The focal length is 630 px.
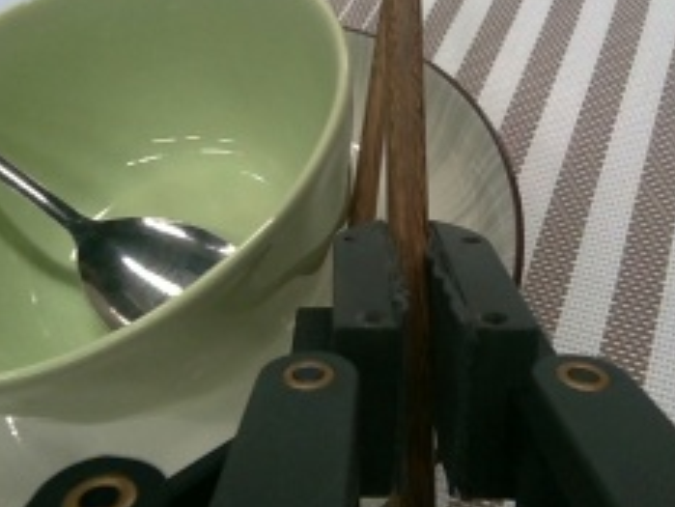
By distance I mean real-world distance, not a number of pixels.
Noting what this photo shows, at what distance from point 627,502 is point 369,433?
0.032 meters

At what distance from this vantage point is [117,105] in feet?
0.614

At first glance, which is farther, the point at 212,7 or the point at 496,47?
the point at 496,47

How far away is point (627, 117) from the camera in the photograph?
0.646ft

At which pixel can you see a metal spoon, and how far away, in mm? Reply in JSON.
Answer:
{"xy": [131, 253], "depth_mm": 153}

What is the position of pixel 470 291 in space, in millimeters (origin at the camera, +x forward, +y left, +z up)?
(82, -17, -5)

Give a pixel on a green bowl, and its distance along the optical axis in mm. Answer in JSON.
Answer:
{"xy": [88, 154], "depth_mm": 191}

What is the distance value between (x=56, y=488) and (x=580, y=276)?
0.144 metres

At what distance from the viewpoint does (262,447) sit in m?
0.061

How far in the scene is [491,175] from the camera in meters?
0.158

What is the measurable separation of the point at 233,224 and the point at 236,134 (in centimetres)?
2.8

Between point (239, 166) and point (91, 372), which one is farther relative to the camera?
point (239, 166)

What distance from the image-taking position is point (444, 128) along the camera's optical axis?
0.580 ft

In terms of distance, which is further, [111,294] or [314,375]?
[111,294]

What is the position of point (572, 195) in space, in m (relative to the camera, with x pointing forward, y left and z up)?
(0.185, -0.070, 0.017)

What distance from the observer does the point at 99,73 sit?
0.182 m

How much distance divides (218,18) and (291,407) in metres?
0.131

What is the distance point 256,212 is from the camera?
18.5cm

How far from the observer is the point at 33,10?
0.558ft
